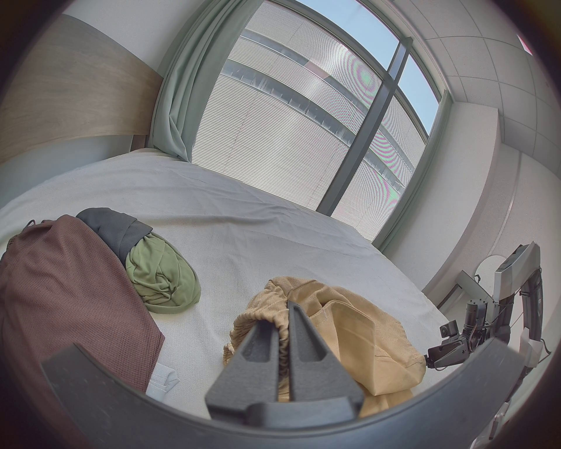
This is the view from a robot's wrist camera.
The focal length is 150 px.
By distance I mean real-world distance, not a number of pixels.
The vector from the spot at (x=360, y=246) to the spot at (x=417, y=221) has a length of 1.3 m.
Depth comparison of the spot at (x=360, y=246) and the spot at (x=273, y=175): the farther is the spot at (x=273, y=175).
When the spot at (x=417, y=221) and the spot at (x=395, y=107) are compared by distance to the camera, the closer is the spot at (x=395, y=107).
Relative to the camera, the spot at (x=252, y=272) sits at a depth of 0.3 m.
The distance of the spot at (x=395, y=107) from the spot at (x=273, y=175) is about 1.6 m.
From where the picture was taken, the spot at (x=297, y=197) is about 1.4 m away.
